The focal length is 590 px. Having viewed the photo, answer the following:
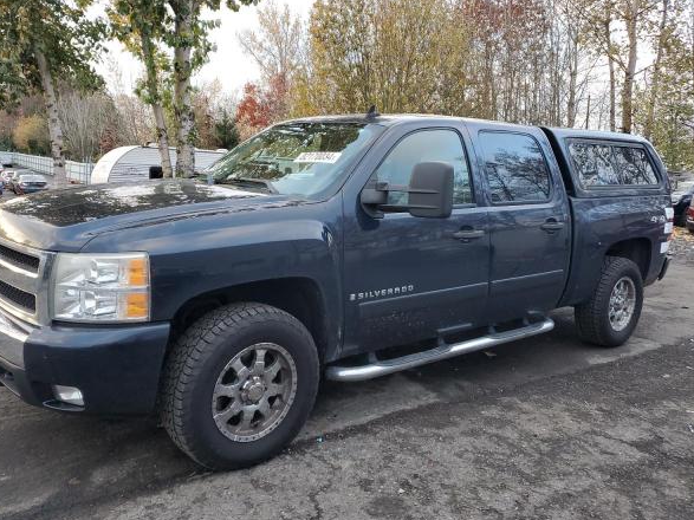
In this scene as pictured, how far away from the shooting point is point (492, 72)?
24347 millimetres

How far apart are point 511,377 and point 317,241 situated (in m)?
2.26

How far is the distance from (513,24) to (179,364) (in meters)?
25.4

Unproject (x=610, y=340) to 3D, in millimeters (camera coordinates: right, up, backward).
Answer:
(2376, -730, -5320)

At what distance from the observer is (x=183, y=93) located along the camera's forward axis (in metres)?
11.7

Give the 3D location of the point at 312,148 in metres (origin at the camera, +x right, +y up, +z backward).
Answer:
(-0.22, 0.73, -3.83)

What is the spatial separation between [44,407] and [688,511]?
10.1ft

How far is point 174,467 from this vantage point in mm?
3068

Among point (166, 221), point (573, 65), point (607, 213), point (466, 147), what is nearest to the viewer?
point (166, 221)

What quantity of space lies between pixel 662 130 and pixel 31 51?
2340 cm

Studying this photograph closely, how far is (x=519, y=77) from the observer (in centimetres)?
2512

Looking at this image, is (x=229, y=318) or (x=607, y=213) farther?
(x=607, y=213)

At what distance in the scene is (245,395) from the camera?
9.86 ft

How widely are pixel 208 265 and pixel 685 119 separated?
28.3 m

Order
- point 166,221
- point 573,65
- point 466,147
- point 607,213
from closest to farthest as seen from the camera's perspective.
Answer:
point 166,221 → point 466,147 → point 607,213 → point 573,65

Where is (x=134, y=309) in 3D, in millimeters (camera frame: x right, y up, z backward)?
(-956, -220, -2644)

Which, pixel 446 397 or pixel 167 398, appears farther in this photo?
pixel 446 397

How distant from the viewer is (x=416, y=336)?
12.6ft

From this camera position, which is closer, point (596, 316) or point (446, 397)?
point (446, 397)

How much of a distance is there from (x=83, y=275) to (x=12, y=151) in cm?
8101

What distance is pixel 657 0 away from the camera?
20831mm

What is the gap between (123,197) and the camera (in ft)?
10.9

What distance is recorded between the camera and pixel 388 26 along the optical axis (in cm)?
1655
